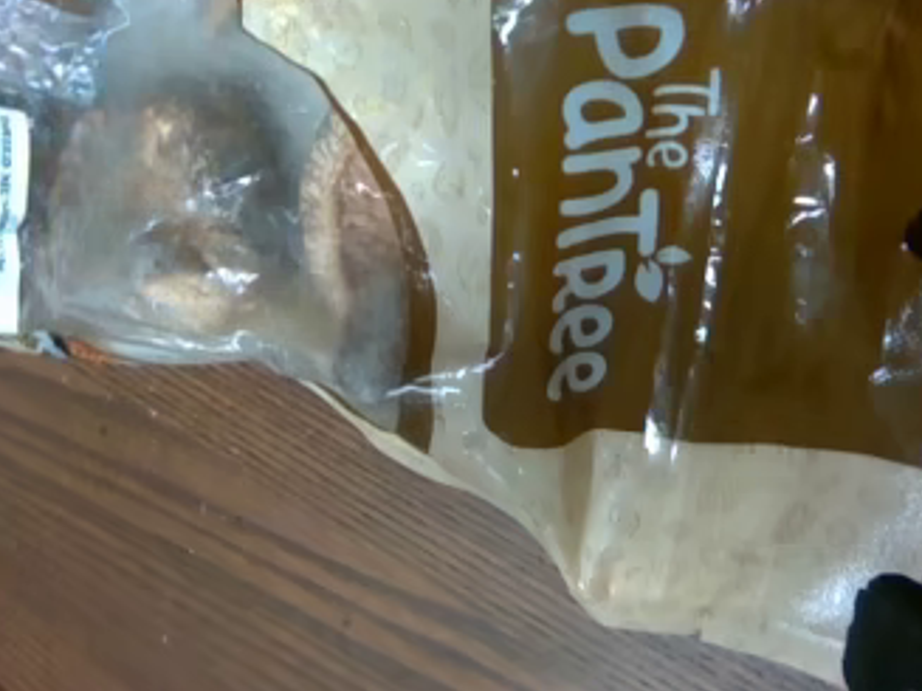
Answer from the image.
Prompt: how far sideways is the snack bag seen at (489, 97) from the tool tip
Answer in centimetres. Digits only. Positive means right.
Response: 0.9

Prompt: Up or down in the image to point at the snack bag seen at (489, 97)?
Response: up

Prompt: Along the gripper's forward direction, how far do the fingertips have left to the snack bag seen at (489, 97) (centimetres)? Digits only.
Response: 4.0

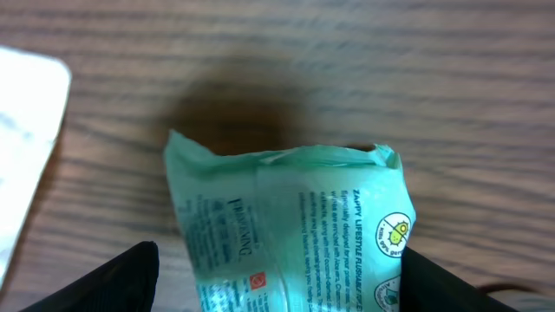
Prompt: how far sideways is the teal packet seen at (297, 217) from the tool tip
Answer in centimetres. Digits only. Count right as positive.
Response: 0.7

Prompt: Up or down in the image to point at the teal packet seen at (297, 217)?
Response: up

